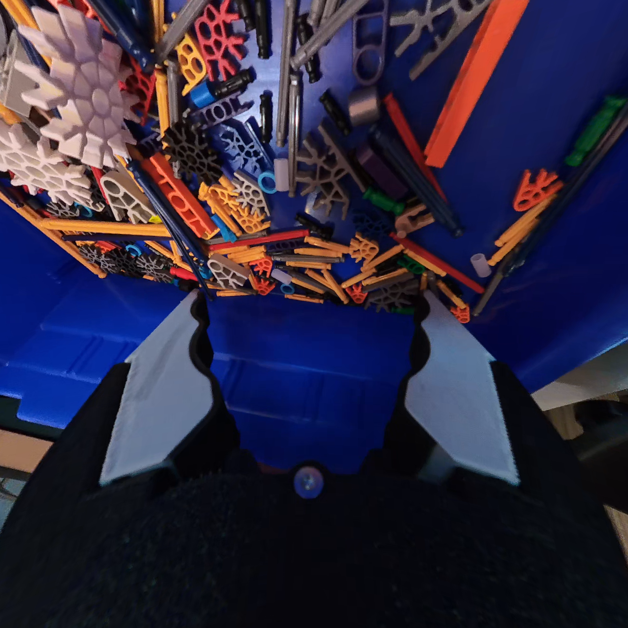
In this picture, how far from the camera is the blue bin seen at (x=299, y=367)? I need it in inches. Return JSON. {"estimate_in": 5.9}
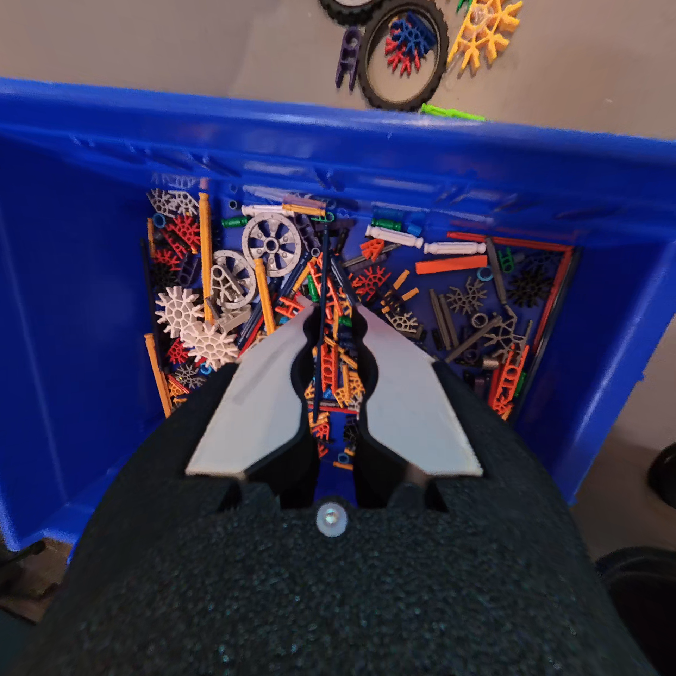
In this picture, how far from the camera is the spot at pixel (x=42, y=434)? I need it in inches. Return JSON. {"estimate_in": 6.1}
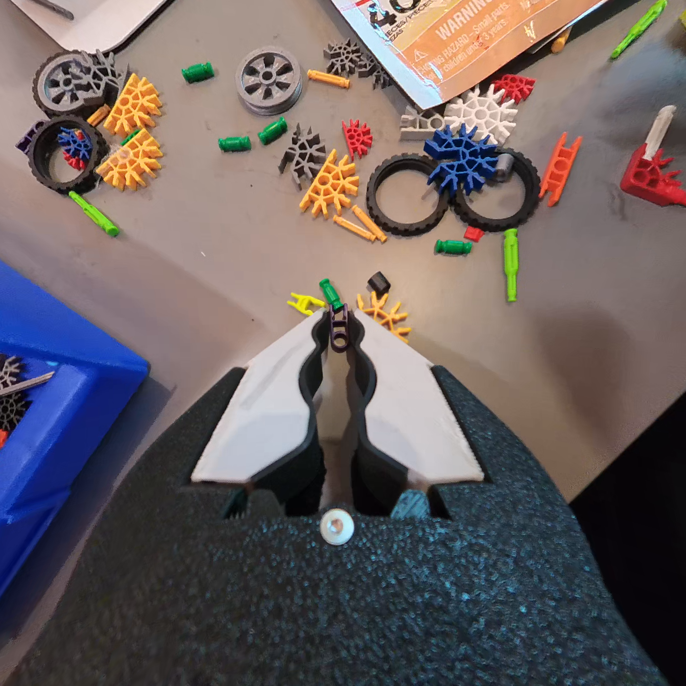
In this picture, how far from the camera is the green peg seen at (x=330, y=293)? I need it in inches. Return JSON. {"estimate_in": 5.9}
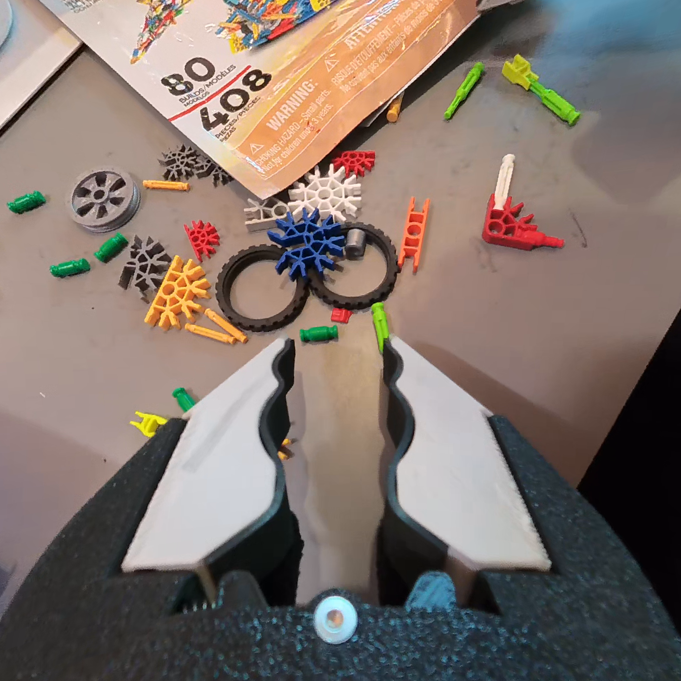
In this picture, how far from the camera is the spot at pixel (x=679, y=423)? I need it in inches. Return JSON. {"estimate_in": 6.0}
